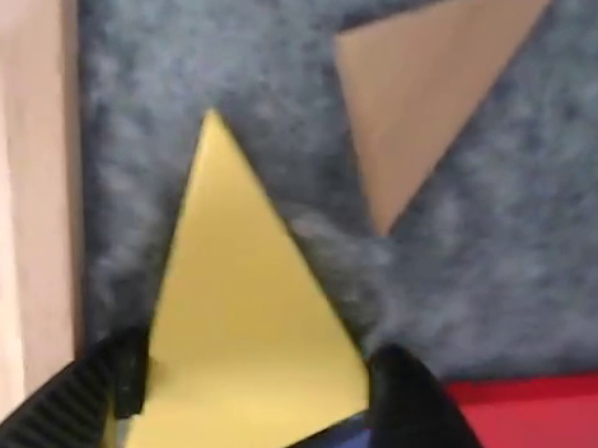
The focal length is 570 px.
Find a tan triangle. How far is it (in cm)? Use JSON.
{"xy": [430, 71], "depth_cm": 8.8}
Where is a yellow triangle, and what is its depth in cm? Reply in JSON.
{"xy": [238, 320], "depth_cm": 10.8}
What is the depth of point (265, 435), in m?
0.118
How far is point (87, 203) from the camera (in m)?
0.106
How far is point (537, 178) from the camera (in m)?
0.103
